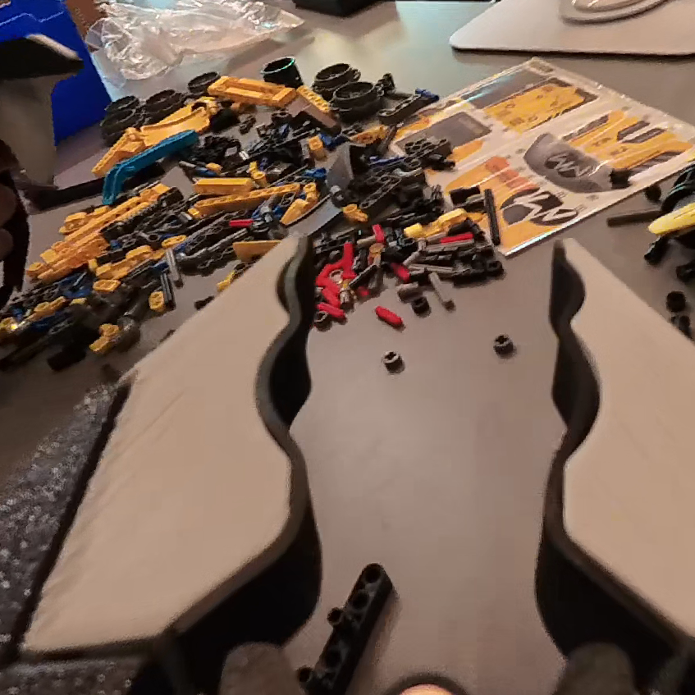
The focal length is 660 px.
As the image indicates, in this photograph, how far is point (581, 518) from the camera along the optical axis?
0.072 m

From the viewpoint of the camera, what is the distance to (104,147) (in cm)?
59.7

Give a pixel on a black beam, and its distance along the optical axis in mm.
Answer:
(349,634), 188 mm

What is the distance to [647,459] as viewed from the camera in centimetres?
7.7

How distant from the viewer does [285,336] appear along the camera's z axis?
104mm

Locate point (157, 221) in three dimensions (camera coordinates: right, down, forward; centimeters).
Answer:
(-11.4, -8.1, 43.1)

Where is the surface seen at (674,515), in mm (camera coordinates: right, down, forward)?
(37, 19, 71)

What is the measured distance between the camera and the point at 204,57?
2.089 ft

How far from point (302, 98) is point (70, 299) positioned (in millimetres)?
238

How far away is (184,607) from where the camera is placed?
0.069 m

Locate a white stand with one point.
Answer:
(592, 20)

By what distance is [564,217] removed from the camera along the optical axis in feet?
0.982

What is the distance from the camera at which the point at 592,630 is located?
72 mm

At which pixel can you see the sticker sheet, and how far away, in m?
(558,148), 0.343 m
